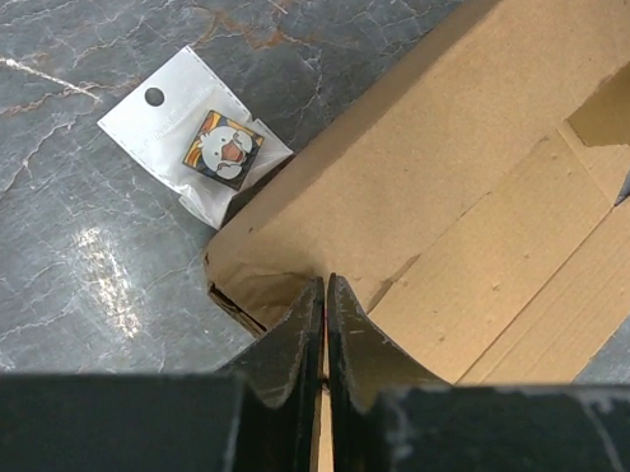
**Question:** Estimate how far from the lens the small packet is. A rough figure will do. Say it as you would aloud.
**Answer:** Twenty-one centimetres

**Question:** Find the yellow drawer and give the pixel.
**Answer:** Not in view

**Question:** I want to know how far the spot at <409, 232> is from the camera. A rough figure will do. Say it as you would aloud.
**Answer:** Sixteen centimetres

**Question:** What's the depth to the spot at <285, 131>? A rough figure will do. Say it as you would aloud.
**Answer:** Twenty-three centimetres

